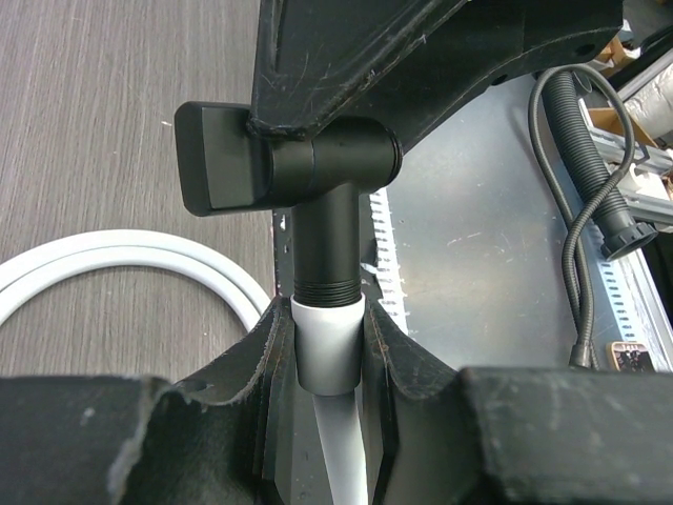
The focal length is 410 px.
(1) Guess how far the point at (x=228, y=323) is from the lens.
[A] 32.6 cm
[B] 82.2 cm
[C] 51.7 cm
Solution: [A] 32.6 cm
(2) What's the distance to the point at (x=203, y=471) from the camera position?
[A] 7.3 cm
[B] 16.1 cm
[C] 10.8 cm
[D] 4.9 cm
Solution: [D] 4.9 cm
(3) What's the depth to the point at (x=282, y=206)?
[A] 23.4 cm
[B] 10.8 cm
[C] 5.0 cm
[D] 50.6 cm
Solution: [B] 10.8 cm
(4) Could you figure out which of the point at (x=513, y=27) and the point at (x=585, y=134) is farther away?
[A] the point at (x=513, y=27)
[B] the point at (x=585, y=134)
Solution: [B] the point at (x=585, y=134)
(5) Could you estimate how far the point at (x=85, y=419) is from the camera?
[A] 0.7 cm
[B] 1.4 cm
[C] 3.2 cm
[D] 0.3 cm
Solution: [C] 3.2 cm
